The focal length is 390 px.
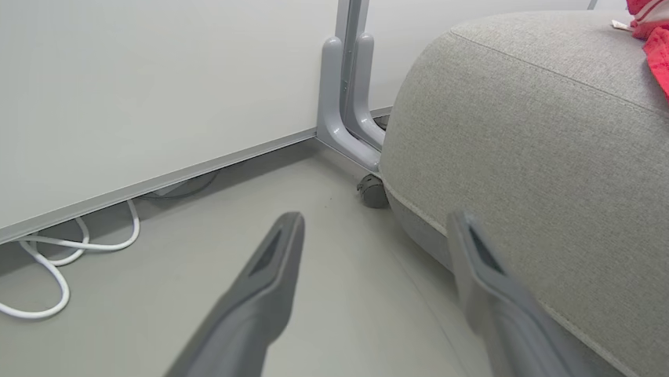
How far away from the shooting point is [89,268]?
53.3 centimetres

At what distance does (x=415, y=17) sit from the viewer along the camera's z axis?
0.748m

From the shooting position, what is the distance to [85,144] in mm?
483

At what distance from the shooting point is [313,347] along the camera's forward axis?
0.462 m

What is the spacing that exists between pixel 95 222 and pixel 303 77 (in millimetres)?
379

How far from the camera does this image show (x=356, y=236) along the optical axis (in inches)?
24.44

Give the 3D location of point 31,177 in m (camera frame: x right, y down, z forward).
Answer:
(-0.336, -0.013, 0.463)

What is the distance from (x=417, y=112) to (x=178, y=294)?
377 mm

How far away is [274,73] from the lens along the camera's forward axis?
23.87 inches

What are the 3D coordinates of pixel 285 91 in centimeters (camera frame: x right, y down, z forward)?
(-7.8, -15.8, 63.9)

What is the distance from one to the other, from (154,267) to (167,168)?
0.137 metres

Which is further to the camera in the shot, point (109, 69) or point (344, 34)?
point (344, 34)

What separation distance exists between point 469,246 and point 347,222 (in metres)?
0.564

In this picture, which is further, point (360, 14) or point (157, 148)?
point (360, 14)

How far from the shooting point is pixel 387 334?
0.481 metres

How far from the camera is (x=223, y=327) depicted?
0.073 meters

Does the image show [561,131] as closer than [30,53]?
Yes
